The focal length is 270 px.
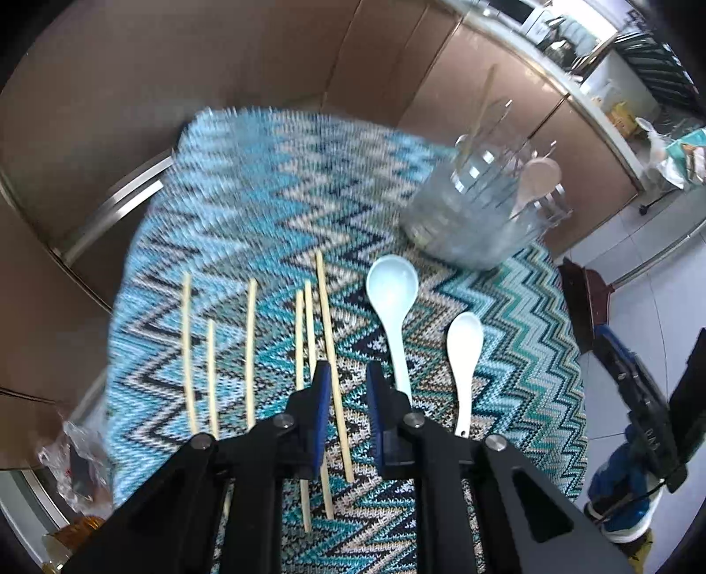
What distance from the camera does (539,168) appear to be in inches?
7.69

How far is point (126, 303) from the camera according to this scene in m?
0.166

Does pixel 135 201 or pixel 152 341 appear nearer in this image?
pixel 152 341

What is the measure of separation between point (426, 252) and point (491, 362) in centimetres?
13.7

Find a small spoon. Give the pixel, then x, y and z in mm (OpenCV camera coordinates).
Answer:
(463, 353), at (109, 54, 238)

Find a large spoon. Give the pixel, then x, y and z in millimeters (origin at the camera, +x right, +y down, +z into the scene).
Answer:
(393,305), at (38, 7, 232)

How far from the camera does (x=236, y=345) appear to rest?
18.8cm

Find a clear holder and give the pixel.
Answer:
[476,208]

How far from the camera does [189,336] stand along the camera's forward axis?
0.177 m

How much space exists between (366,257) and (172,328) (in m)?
0.183

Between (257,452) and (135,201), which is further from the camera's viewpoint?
(135,201)

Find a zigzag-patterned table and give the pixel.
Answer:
(247, 208)

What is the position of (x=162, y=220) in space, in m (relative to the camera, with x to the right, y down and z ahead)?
(-0.176, -0.072, 0.203)

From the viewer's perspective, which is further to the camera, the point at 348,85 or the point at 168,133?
the point at 348,85

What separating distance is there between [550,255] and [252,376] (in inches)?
19.71

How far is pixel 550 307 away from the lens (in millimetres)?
333

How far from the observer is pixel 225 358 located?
0.182 meters

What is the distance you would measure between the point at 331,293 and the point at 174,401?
154 millimetres

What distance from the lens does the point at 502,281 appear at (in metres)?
0.310

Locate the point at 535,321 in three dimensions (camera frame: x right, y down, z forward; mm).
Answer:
(254, 33, 306)

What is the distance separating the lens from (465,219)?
0.221m
